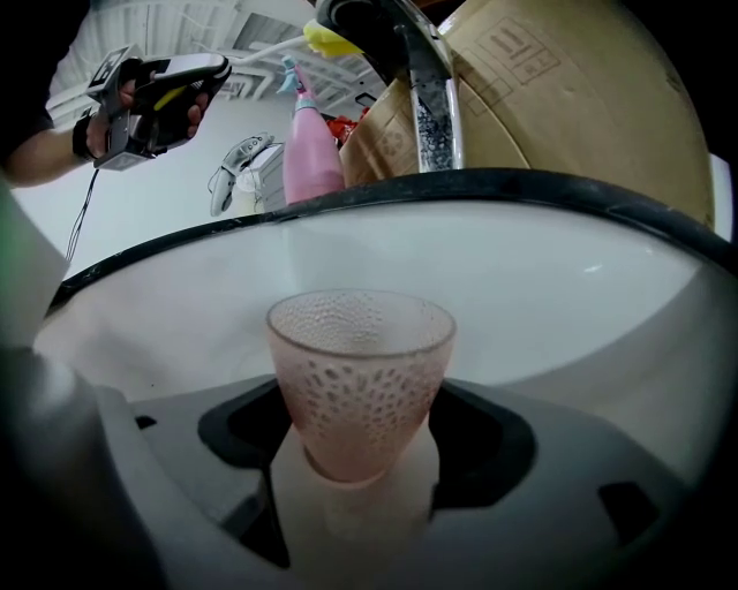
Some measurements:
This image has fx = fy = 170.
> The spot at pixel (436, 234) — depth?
10.3cm.
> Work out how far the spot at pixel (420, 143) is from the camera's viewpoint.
11.7cm.
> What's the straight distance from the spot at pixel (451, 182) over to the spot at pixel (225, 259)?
25.0cm.
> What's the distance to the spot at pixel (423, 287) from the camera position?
12.0cm.
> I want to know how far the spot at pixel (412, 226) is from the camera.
11.2cm.
